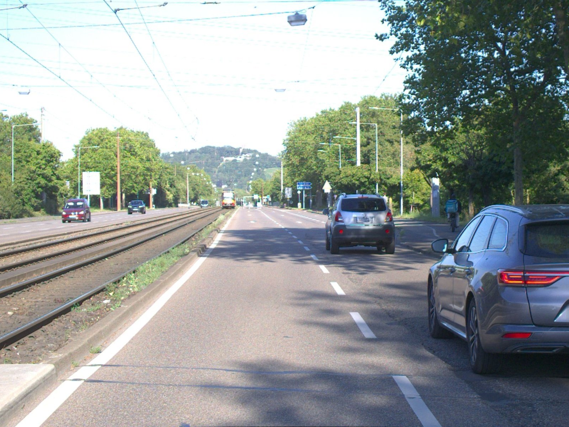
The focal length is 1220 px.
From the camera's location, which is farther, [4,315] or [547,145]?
[547,145]

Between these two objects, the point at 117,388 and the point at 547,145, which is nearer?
the point at 117,388

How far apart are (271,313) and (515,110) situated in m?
28.5

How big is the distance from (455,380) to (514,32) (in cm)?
2404

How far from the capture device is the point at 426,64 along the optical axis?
142 ft

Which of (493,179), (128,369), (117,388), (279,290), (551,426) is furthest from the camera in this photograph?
(493,179)

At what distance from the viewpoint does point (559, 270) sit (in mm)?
8984

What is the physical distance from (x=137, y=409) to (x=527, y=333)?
291 cm

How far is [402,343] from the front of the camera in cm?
1335

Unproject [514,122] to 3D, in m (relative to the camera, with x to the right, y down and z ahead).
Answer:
(8.08, -3.17, 42.70)

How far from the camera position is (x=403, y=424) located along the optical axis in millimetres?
8430

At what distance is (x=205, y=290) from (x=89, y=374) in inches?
404

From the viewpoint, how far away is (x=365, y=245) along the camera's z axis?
1317 inches

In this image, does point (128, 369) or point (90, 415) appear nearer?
point (90, 415)

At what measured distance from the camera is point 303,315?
16.5m

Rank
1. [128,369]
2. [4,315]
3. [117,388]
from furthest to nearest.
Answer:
[4,315] → [128,369] → [117,388]

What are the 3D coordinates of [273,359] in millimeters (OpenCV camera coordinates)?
(-107, 1412, 11867)

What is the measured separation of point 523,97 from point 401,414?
31.7 meters

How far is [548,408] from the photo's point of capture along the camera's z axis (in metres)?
9.04

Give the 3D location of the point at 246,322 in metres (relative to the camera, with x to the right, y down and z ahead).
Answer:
(-0.49, 1.38, 15.54)

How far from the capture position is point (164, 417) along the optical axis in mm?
8580

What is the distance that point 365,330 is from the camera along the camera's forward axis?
14.7 metres

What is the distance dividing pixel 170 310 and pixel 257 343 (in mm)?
4012
